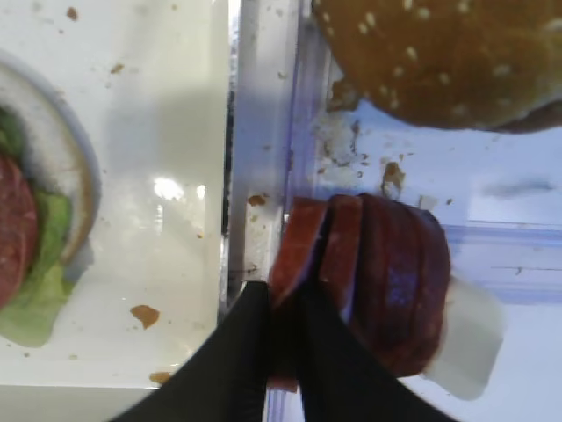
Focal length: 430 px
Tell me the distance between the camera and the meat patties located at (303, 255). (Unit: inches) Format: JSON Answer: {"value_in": 4.4}
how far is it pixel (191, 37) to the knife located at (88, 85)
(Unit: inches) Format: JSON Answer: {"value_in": null}
